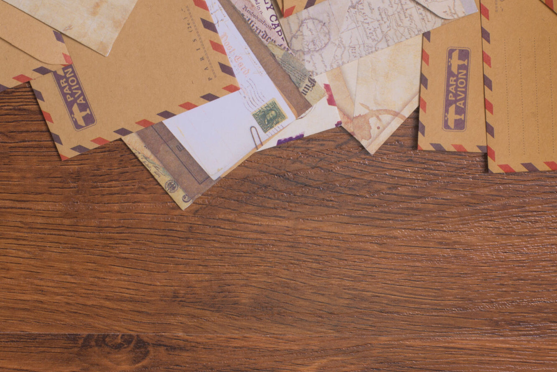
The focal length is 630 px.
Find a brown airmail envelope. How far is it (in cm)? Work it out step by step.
Pixel: (139, 67)
Edge pixels: (54, 140), (207, 7)
Span in the image = sqrt((207 - 54)**2 + (140 - 7)**2) = 203 px
Real span ~ 11.6 cm
Depth = focal length * real span / span in the image = 630 * 11.6 / 203 = 36.0 cm
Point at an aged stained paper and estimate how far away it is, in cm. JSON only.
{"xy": [379, 14], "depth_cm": 36.4}
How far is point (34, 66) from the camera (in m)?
0.360
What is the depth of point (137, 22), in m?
0.358
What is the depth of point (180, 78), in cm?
36.2
